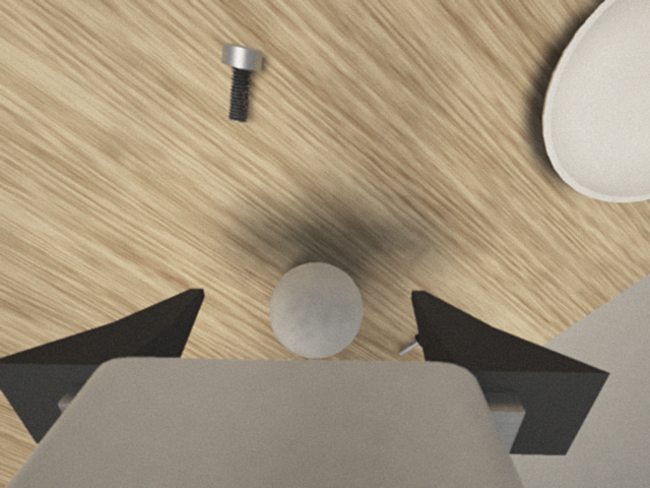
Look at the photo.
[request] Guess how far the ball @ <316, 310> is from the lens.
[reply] 180 mm
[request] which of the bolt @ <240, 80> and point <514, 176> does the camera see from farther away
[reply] Point <514, 176>
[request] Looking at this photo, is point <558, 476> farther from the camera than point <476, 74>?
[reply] Yes
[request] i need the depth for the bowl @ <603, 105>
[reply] 175 mm
